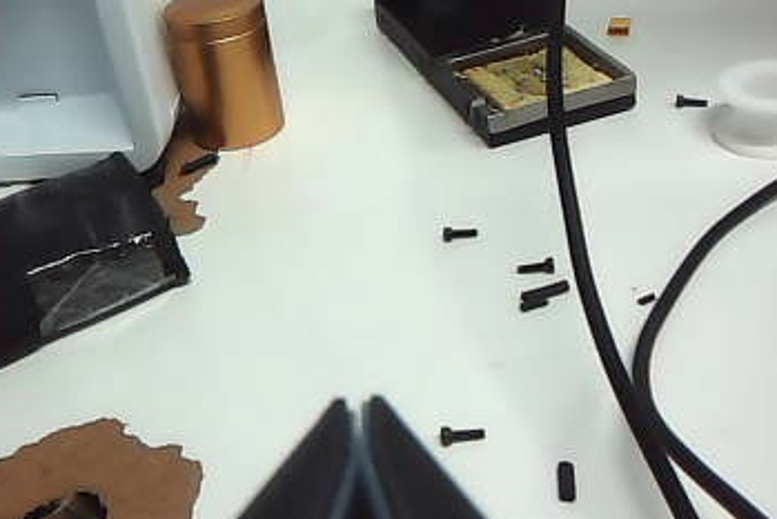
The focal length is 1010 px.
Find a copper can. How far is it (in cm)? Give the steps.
Position in the image: (221, 50)
Edges: (176, 76), (272, 59)
Size in pixels = √((272 − 176)² + (76 − 59)²) = 97 px
Real size ≈ 4.4 cm
Distance from the camera = focal length × real size / size in pixels = 1010 × 4.4 / 97 = 45.8 cm
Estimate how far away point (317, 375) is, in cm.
33.8
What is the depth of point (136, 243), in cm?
38.1
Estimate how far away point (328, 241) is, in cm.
40.0
